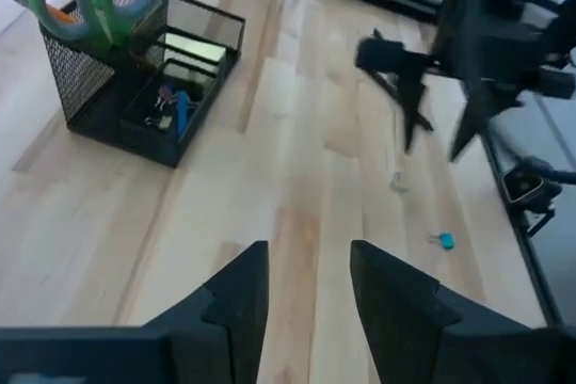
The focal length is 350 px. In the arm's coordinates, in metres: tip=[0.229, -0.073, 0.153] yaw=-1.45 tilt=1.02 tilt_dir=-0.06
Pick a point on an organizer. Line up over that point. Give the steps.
Organizer: pixel (180, 53)
Going straight down, the gripper lands at: (226, 361)
Offset right in the picture ~ -0.086 m
Offset up in the picture ~ 0.315 m
Picture right, in the arm's axes = (cos(yaw), sin(yaw)) = (cos(-1.45), sin(-1.45)) = (0.121, -0.993)
Picture up, in the arm's axes = (-sin(yaw), cos(yaw)) = (0.993, 0.121)
Move = offset right * picture right + offset up * picture up = -0.086 * (0.121, -0.993) + 0.315 * (0.993, 0.121) = (0.302, 0.124) m
Goal = tip + move = (0.229, -0.073) + (0.302, 0.124) = (0.531, 0.051) m
Length of the move = sqrt(0.302**2 + 0.124**2) = 0.326 m
Lined up before moving (within 0.02 m)? 0.326 >= 0.02, so no
